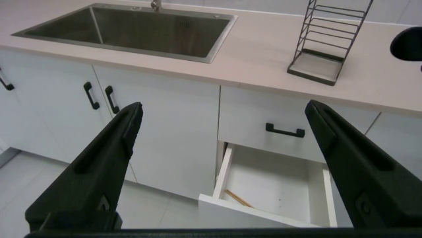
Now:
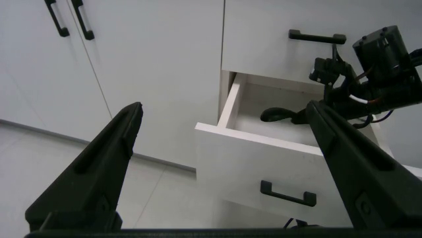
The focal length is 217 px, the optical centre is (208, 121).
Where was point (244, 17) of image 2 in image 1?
[234, 113]
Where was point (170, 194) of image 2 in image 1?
[175, 219]
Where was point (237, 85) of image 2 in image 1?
[230, 149]
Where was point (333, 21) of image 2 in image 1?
[297, 122]
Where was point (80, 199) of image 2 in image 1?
on the gripper
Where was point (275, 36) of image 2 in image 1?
[257, 125]
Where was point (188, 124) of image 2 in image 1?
[192, 171]
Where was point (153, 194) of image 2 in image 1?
[162, 219]
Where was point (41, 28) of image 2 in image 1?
[77, 101]
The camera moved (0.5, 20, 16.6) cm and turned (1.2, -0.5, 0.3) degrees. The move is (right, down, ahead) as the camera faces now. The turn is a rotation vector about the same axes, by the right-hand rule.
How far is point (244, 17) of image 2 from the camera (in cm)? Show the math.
In image 1: (234, 113)
Lens distortion: small
With the camera's turn undone = (234, 113) rotated by (-1.2, 0.5, -0.3) degrees = (236, 117)
Shift in y = 117 - 17 = 100 px
Pixels from centre = 117 - 121 = -4 px
Depth = (focal length · move down - pixels from centre · move ahead) / shift = (217 · 20 - (-4) · 16.6) / 100 = (4340 - (-66.4)) / 100 = 4406.4 / 100 = 44.1 cm
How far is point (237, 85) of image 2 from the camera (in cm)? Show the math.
In image 1: (230, 149)
Lens distortion: small
With the camera's turn undone = (230, 149) rotated by (-1.2, 0.5, -0.3) degrees = (232, 154)
Shift in y = 154 - 85 = 69 px
Pixels from centre = 154 - 121 = 33 px
Depth = (focal length · move down - pixels from centre · move ahead) / shift = (217 · 20 - 33 · 16.6) / 69 = (4340 - 547.8) / 69 = 3792.2 / 69 = 55.0 cm
